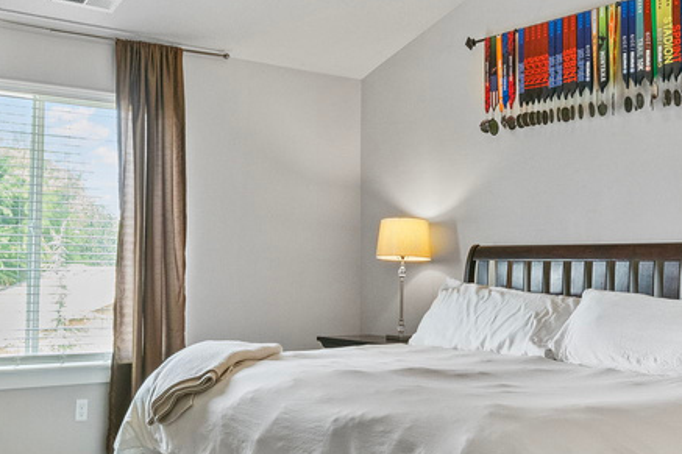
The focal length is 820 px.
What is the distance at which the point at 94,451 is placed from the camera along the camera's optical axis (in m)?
4.24

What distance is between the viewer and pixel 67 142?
14.2ft

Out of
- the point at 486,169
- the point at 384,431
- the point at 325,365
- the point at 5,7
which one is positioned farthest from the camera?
the point at 486,169

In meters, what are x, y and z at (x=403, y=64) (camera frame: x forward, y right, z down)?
(5.25, 0.36, -0.99)

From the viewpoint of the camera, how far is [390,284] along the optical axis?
5.19 m

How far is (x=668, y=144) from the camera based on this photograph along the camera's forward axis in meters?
3.93

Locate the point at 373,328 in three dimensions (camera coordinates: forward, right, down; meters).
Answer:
(5.33, 0.20, 0.66)

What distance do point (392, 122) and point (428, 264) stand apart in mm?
956

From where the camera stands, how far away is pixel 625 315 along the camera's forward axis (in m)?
3.29

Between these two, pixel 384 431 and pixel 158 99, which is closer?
pixel 384 431

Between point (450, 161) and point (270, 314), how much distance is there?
1.39 m

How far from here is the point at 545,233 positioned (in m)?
4.36

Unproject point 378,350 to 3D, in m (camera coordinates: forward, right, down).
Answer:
(3.60, 0.15, 0.54)

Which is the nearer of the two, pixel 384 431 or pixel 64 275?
pixel 384 431

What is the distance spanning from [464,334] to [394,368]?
1078mm

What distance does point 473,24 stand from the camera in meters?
4.82

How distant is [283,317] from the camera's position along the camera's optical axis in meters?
5.07

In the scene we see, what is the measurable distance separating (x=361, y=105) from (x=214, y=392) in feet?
10.8

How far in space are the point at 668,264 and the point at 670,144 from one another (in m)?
0.55

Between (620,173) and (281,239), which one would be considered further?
(281,239)

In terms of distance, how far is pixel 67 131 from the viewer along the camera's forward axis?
433cm

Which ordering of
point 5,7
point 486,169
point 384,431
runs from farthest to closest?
point 486,169, point 5,7, point 384,431

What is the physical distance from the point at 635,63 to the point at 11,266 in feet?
10.4
